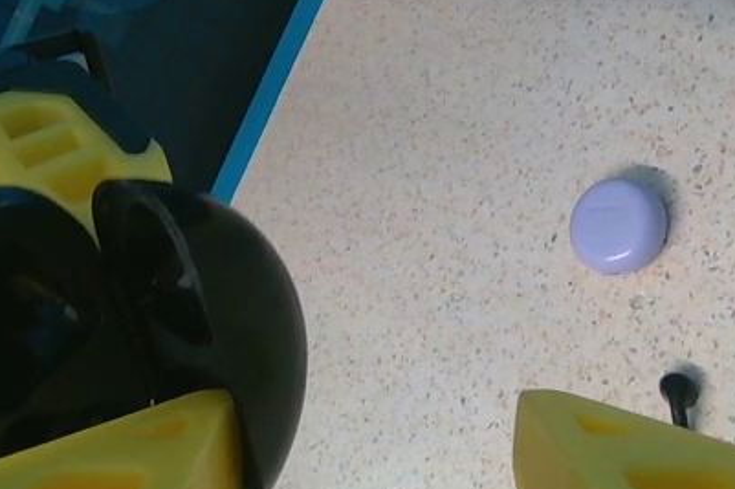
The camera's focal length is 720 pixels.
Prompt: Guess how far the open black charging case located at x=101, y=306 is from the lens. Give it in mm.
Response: around 92 mm

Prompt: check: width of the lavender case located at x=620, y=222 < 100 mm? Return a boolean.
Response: true

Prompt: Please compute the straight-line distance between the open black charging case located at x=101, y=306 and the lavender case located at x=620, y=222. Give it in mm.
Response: around 299 mm

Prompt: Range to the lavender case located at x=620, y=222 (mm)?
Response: around 347 mm

